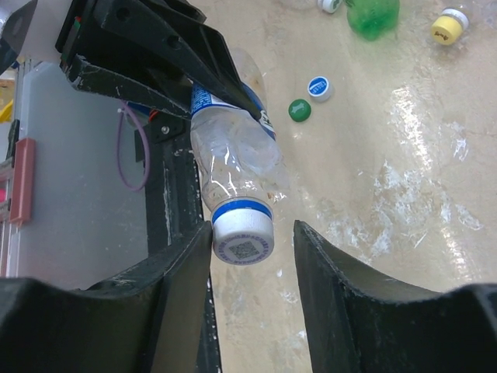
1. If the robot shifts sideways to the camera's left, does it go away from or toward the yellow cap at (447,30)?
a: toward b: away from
b: away from
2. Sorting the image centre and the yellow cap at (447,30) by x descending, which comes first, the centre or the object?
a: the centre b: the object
b: the object
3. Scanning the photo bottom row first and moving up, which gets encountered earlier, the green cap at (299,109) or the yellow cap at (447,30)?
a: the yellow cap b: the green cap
b: the green cap
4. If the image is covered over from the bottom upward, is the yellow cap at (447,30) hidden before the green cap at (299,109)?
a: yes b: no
b: no
